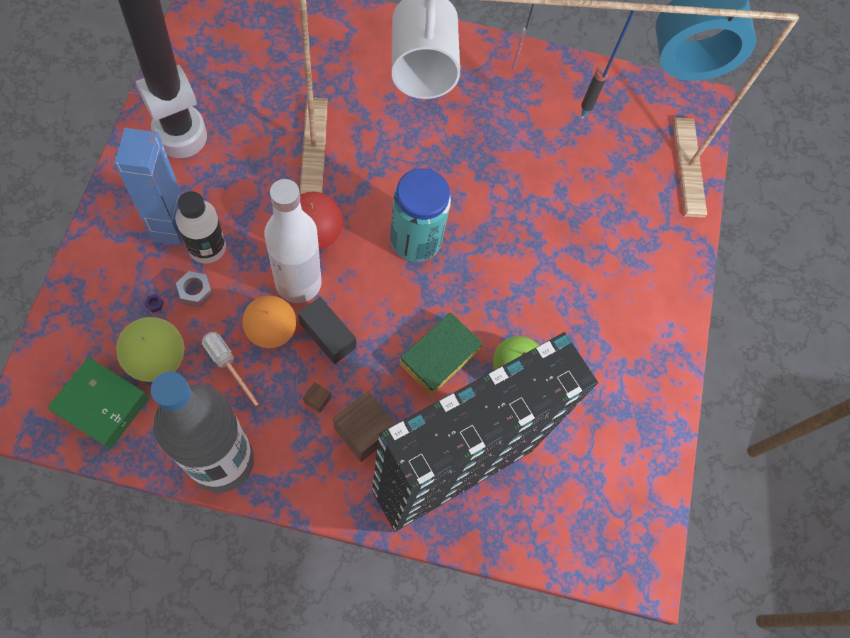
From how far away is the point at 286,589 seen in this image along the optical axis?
68.19 inches

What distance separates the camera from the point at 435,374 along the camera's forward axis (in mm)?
999

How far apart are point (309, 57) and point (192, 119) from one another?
0.233 metres

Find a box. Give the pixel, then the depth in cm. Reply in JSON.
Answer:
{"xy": [98, 403], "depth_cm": 95.2}

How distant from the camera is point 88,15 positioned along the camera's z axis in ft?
7.310

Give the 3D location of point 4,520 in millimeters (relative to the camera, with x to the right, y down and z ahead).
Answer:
(-898, 430, 1735)

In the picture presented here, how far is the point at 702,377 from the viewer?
1058 millimetres

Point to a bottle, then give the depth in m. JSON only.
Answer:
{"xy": [201, 433], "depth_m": 0.760}

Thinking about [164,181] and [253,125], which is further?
[253,125]

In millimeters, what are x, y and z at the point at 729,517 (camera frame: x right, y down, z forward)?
(700, 455, 1868)

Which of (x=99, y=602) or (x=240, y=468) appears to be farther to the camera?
(x=99, y=602)

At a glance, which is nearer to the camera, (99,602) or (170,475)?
(170,475)

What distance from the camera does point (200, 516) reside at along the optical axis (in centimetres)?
177.2

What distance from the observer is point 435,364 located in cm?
100.4

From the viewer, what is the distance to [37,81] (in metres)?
2.138

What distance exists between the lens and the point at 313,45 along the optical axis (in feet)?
3.936

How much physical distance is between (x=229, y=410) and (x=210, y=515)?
1.069 metres

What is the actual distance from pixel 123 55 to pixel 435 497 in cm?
181.0

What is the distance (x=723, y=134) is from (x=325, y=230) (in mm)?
616
